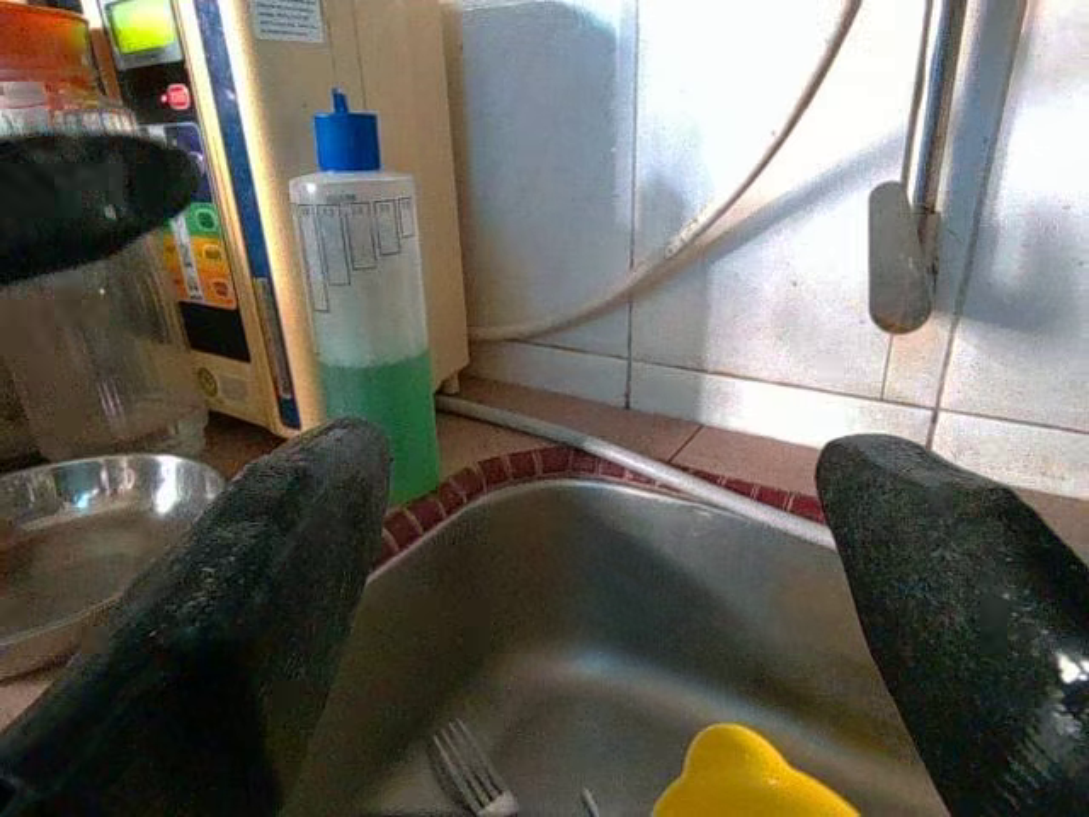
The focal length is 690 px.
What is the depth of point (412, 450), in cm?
36.8
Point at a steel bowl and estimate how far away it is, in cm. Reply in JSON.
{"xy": [85, 523], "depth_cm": 35.0}
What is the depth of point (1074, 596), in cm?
6.2
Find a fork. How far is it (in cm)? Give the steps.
Position in the image: (482, 790)
Endpoints: (454, 788), (491, 763)
Span in the image = sqrt((491 - 454)**2 + (788 - 763)**2) = 45 px
Actual span ~ 2.3 cm
Distance from the camera = focal length * actual span / span in the image = 690 * 2.3 / 45 = 35.3 cm
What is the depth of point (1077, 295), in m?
0.327
